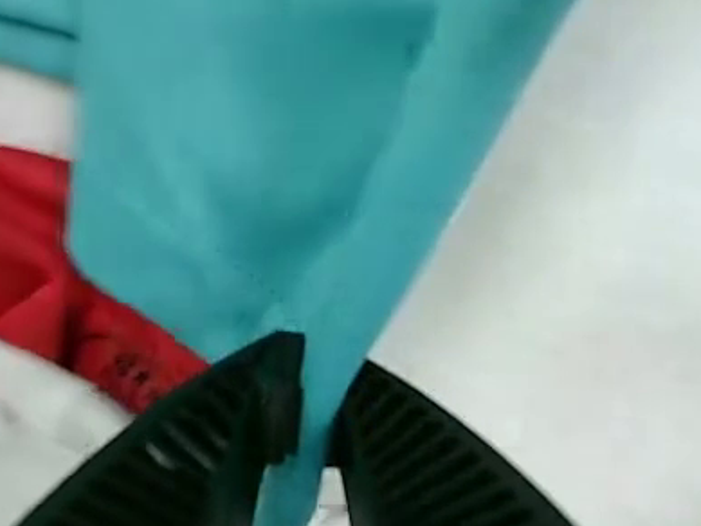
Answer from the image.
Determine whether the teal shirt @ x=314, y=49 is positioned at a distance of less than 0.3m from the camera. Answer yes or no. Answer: yes
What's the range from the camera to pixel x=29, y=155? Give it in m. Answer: 0.154
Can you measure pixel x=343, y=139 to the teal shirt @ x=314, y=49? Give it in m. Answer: 0.016
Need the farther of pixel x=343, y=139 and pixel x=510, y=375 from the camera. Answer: pixel x=510, y=375
